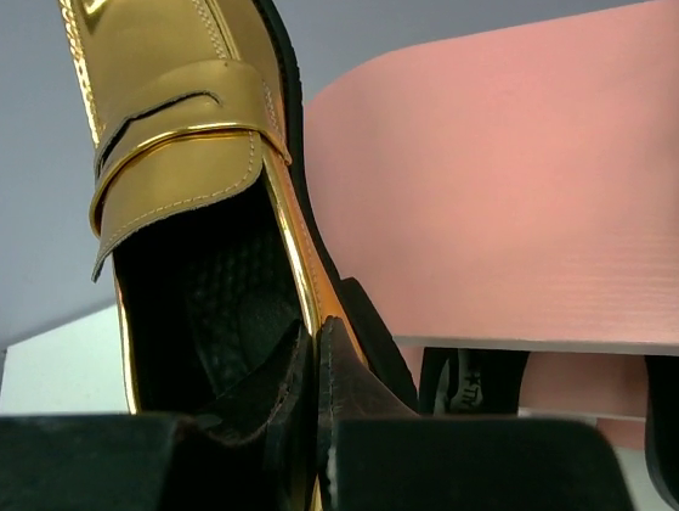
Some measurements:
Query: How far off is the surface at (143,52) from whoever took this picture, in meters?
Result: 0.153
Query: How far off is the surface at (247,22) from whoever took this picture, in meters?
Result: 0.162
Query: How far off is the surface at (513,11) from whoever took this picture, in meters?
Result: 0.498
